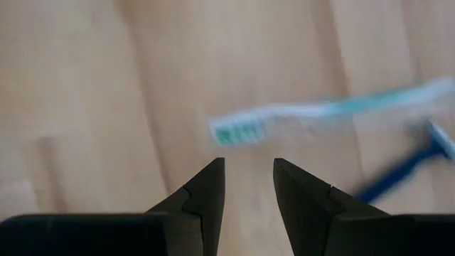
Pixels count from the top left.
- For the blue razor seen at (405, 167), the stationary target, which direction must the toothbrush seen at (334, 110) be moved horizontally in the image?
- right
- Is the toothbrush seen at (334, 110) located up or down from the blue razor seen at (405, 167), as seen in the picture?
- up
